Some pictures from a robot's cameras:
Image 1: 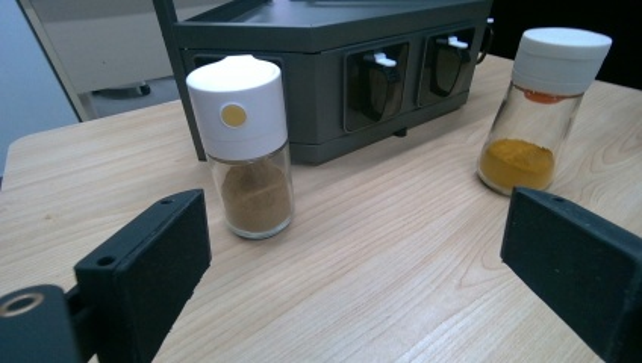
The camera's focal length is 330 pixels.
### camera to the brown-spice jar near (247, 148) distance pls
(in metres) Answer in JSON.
{"answer_m": 0.237}

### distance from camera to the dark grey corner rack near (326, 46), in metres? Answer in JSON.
{"answer_m": 0.320}

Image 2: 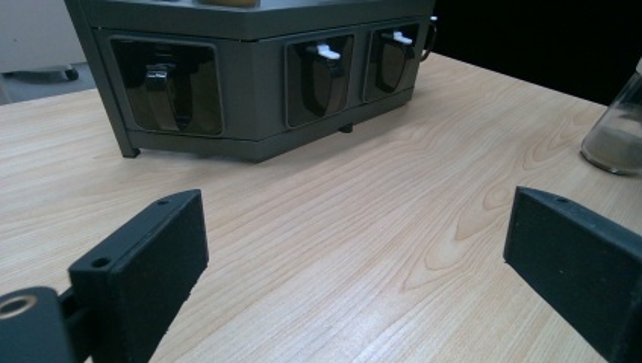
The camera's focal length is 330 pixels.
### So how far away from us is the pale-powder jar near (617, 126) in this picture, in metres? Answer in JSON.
{"answer_m": 0.395}

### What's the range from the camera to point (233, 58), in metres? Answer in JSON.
{"answer_m": 0.303}

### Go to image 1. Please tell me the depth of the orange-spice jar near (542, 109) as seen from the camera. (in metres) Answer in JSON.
{"answer_m": 0.288}

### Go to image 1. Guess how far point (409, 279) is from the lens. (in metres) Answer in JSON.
{"answer_m": 0.270}

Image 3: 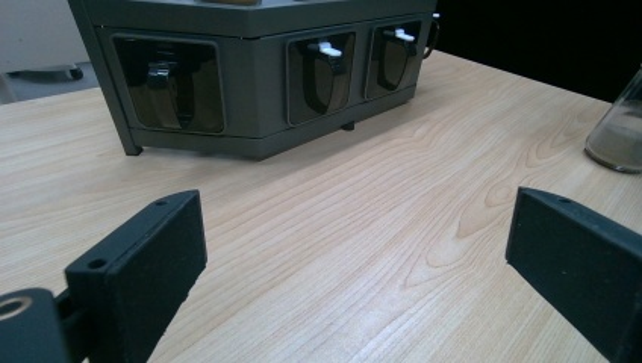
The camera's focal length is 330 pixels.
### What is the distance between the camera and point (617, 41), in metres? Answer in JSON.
{"answer_m": 0.689}

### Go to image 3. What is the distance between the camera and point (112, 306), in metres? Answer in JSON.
{"answer_m": 0.070}

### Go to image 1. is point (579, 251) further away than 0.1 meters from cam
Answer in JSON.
{"answer": false}

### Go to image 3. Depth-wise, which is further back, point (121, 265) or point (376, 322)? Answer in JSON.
{"answer": "point (376, 322)"}

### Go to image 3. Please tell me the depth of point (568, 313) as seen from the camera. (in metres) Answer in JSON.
{"answer_m": 0.088}

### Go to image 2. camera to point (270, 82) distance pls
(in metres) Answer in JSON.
{"answer_m": 0.326}

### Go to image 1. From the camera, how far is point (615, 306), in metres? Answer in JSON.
{"answer_m": 0.067}

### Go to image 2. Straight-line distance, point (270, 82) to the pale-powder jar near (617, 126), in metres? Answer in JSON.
{"answer_m": 0.415}

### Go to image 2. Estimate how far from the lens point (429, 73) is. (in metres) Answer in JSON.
{"answer_m": 0.719}

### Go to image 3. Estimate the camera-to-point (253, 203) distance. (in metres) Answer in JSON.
{"answer_m": 0.327}

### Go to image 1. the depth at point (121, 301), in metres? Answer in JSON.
{"answer_m": 0.061}

